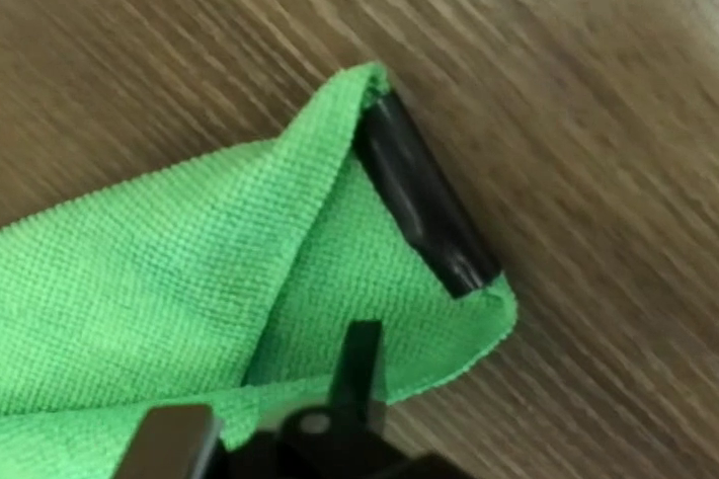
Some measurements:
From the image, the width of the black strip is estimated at 0.6 inches.
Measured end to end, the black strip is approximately 1.9 inches.
